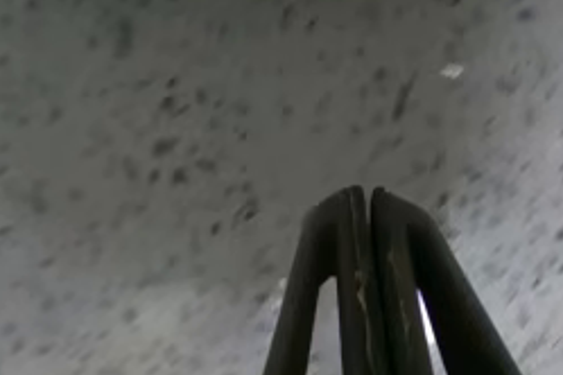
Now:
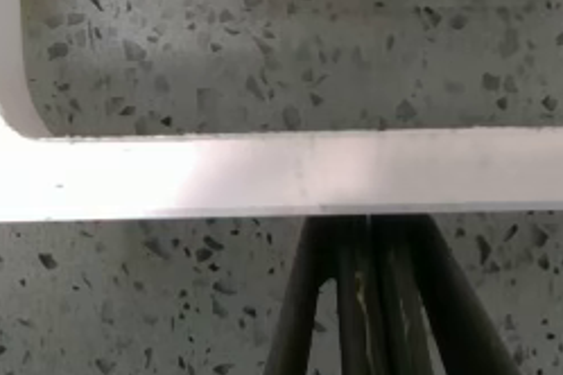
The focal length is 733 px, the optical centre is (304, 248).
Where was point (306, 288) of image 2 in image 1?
on the gripper
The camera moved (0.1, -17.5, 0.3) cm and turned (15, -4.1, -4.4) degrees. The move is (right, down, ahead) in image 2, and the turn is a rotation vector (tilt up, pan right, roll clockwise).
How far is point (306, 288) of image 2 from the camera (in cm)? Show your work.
Match in image 1: it moves with the camera, so can't triangulate
Depth ≈ 10.1 cm
